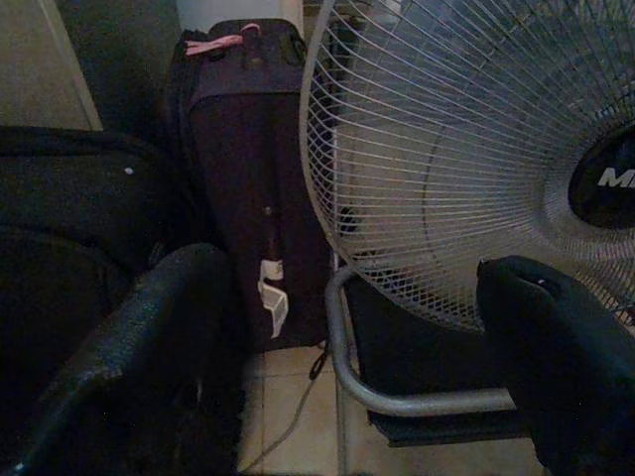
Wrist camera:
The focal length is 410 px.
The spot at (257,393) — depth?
82.3 centimetres.
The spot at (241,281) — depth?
69.2 centimetres.
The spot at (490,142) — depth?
27.3 centimetres.
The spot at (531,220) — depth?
30.5 centimetres.
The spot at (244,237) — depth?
62.5 centimetres.
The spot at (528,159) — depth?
27.8 centimetres.
